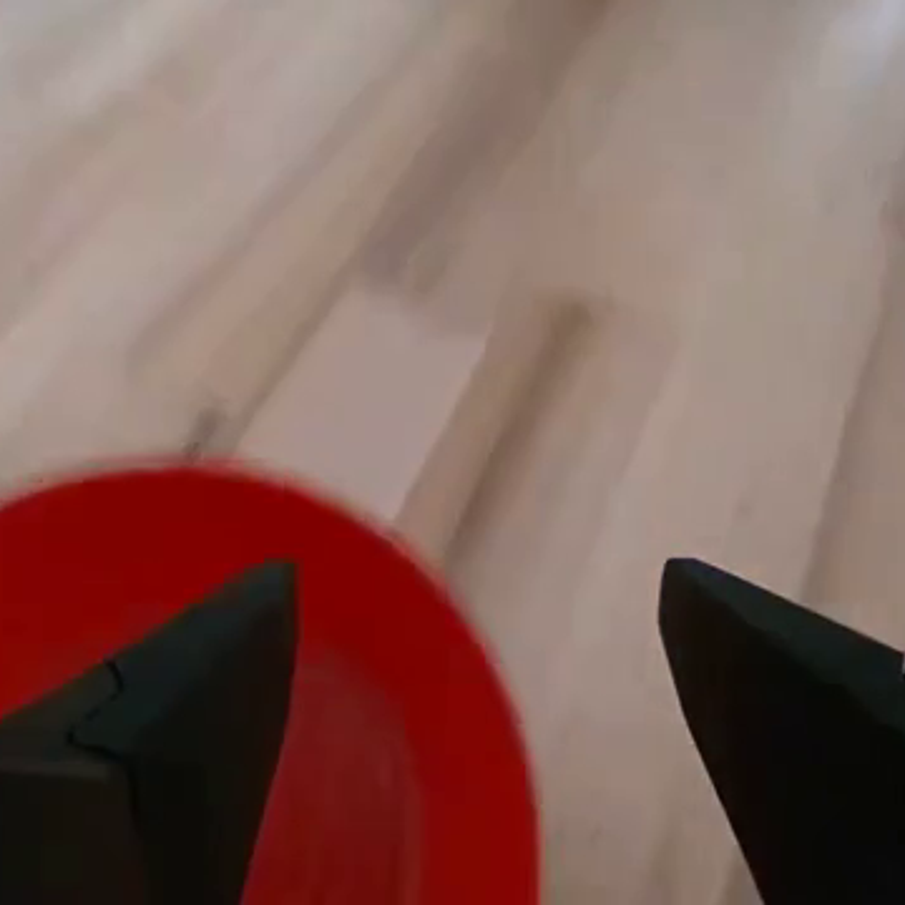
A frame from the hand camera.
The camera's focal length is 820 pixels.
You're looking through the wrist camera. How would you move to aim straight at the red bowl @ (358, 820), in mm? Answer in a sentence.
Lining the jaws up with the red bowl @ (358, 820) requires a translation of 21 mm left and 68 mm down.
How far does the hand need to go straight ahead to be even with the red bowl @ (358, 820), in mm? Answer in a sentence.
To be level with the red bowl @ (358, 820), the gripper must still advance 32 mm.
